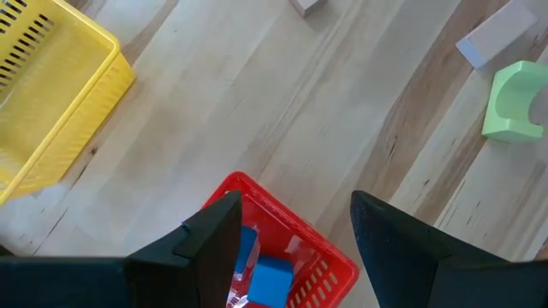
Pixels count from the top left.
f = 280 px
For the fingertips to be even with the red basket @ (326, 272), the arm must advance 80 millimetres.
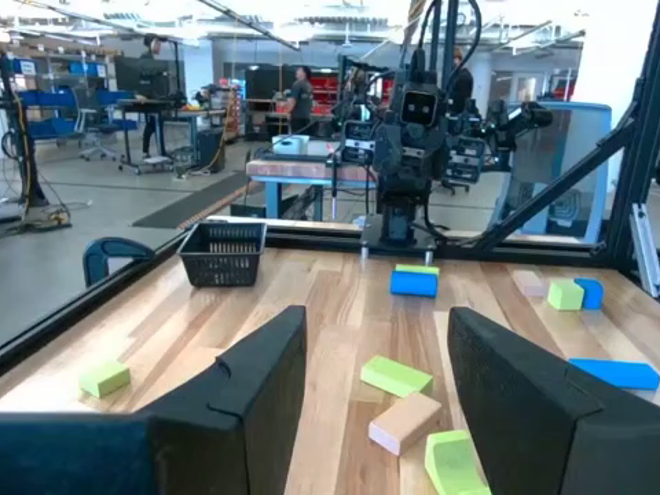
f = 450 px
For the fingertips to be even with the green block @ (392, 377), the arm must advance 254 millimetres.
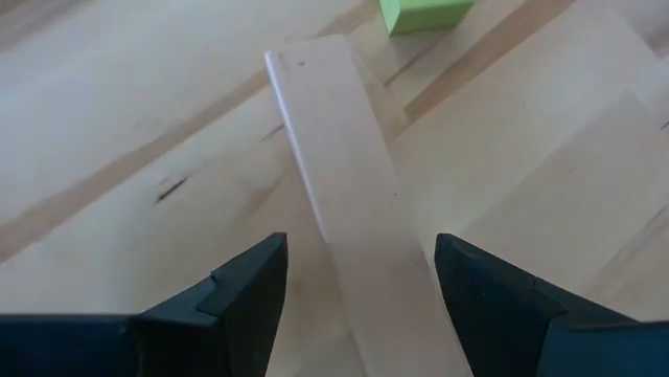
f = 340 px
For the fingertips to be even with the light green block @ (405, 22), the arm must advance 50 millimetres.
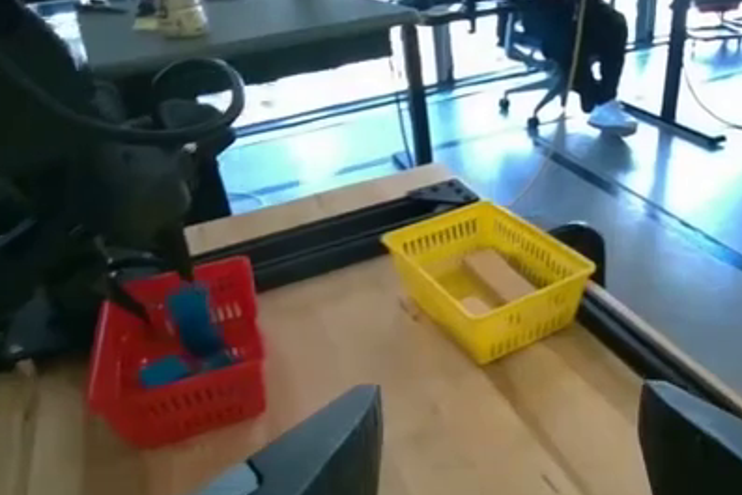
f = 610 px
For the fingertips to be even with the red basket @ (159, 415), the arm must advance 254 millimetres.
